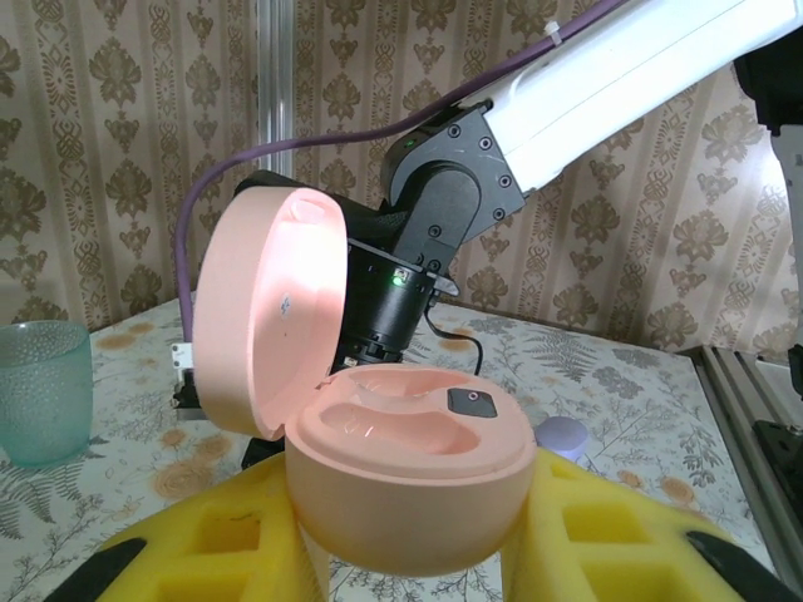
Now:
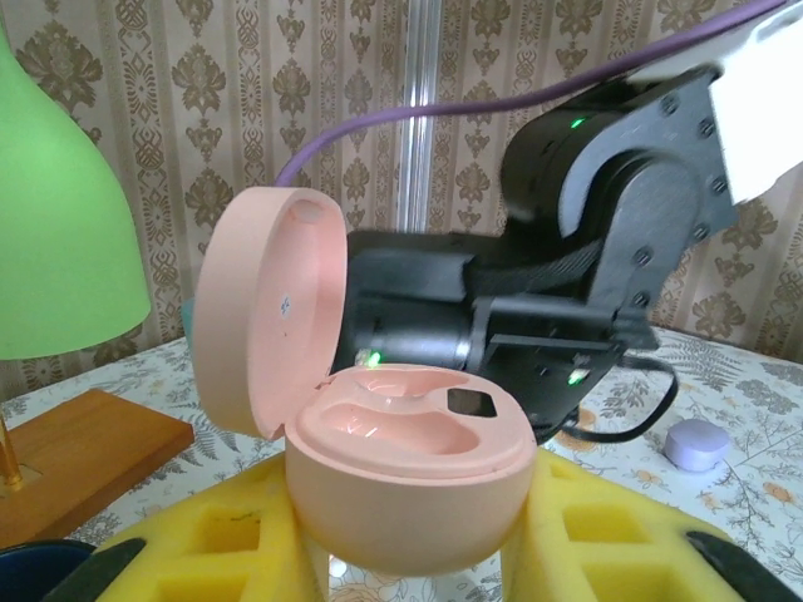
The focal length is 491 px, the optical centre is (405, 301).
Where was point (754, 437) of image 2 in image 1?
[609, 425]
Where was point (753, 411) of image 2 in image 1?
[607, 399]
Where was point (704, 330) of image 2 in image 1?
[564, 320]
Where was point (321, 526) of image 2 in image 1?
on the gripper
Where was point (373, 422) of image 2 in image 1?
moved
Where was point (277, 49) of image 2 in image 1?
[92, 25]
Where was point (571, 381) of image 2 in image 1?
hidden
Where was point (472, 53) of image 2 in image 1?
[329, 43]
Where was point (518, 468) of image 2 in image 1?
on the gripper
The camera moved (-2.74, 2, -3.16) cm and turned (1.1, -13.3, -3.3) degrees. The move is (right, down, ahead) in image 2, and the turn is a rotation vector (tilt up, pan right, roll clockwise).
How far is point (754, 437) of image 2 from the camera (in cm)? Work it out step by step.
Match in image 1: (609, 425)
Lens distortion: small
With the camera's turn undone = (609, 425) rotated by (-1.1, 13.3, 3.3) degrees = (752, 470)
Shift in y = 470 − 437 = 33 px
Pixels from centre = 470 − 301 = 169 px
Depth = (focal length × move down − pixels from centre × move ahead) ÷ shift = (491 × 2 − 169 × (-3.16)) ÷ 33 = (982 − (-534.04)) ÷ 33 = 1516.04 ÷ 33 = 45.9 cm
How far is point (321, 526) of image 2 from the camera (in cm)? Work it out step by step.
Match in image 1: it moves with the camera, so can't triangulate
Estimated depth ≈ 6.5 cm
